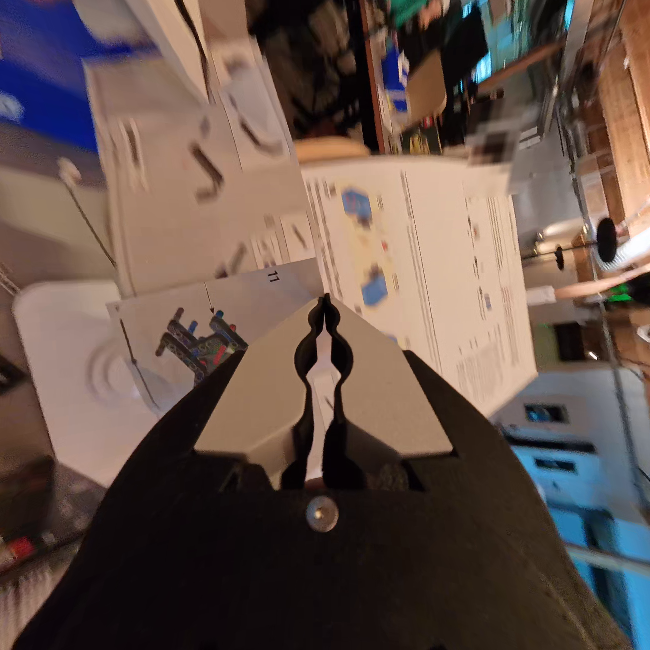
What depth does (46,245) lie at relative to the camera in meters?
0.291

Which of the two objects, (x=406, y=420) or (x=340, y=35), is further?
(x=340, y=35)

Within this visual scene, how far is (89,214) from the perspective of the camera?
0.325m

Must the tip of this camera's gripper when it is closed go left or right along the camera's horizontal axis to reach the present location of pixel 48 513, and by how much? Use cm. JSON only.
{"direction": "left", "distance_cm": 17.1}

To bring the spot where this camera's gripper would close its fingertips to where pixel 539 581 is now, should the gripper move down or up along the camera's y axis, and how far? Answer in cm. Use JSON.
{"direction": "down", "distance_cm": 5.4}

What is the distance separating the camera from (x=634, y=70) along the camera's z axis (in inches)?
152.28

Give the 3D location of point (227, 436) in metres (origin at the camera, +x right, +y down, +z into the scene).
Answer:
(-0.024, 0.027, 0.067)

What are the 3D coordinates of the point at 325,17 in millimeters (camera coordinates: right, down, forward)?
(2, -3001, 2661)

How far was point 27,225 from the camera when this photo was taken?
28.0cm

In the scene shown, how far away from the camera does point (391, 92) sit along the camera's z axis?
1.701 meters

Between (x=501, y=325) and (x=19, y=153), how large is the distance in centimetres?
56.0

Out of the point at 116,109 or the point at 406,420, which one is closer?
the point at 406,420

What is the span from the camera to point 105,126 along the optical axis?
182 mm

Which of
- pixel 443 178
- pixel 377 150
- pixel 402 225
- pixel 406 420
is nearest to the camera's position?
pixel 406 420

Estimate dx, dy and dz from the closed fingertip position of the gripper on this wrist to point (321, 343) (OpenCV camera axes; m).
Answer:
(-0.004, 0.029, 0.066)

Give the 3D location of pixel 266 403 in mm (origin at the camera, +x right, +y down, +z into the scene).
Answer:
(-16, 22, 75)

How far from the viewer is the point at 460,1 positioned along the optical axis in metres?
4.146

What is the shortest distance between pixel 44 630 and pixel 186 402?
1.67 inches

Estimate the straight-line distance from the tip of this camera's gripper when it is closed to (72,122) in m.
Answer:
0.353

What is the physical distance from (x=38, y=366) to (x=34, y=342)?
0.94 inches

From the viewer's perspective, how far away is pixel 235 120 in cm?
18.7

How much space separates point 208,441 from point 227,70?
0.257m

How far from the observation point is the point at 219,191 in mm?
186

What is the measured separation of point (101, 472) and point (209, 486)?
354mm

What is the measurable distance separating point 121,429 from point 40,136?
0.337 metres

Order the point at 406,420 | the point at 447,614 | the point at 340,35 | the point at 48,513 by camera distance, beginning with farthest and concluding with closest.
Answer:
the point at 340,35 → the point at 48,513 → the point at 406,420 → the point at 447,614
